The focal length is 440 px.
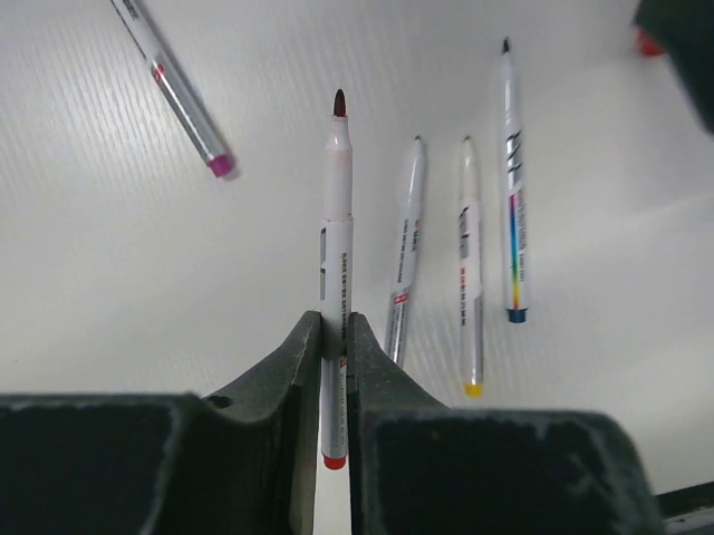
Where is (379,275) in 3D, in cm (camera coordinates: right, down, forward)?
(1.2, 0.3, 21.9)

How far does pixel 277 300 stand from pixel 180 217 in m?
0.062

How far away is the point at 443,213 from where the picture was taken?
0.215m

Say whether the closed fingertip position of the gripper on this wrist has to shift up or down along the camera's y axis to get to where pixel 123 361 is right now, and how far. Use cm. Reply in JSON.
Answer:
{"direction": "down", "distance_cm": 2.8}

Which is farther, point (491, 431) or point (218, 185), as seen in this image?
point (218, 185)

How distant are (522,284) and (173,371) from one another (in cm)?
18.3

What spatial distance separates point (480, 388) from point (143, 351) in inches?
6.86

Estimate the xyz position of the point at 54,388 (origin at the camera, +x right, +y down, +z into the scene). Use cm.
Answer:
(-15.6, 6.1, 22.3)

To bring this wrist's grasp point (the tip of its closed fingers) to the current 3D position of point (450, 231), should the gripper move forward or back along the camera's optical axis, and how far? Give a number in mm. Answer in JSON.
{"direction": "forward", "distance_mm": 67}

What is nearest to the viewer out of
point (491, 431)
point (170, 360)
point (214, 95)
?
point (491, 431)

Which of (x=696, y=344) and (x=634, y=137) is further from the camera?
(x=696, y=344)

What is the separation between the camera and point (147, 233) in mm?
212

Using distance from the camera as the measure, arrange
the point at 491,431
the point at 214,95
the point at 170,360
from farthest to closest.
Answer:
1. the point at 170,360
2. the point at 214,95
3. the point at 491,431

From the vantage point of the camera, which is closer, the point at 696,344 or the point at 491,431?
the point at 491,431

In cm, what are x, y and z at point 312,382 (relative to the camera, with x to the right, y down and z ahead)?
(-1.2, 3.1, 12.1)

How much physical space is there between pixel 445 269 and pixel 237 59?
0.461 ft

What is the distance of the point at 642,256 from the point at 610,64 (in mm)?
97

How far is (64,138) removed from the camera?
0.665 ft

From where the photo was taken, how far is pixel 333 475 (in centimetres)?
23.7

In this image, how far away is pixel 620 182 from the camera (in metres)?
0.216

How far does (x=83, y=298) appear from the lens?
216mm

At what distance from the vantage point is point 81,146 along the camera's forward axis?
20.4 centimetres

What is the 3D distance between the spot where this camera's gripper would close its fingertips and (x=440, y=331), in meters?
0.088

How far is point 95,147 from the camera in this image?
0.204 m

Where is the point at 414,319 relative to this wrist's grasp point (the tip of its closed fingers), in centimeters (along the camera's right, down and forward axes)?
(2.9, 0.6, 7.4)

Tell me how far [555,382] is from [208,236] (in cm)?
19.6

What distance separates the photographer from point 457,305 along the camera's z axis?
0.223 m
